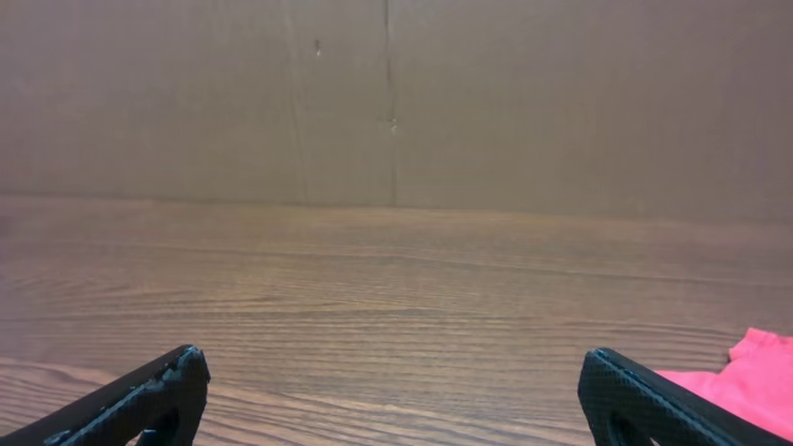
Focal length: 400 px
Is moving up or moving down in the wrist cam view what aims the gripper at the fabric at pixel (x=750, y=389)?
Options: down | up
down
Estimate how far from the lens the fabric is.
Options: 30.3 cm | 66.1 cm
30.3 cm
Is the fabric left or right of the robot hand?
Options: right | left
right
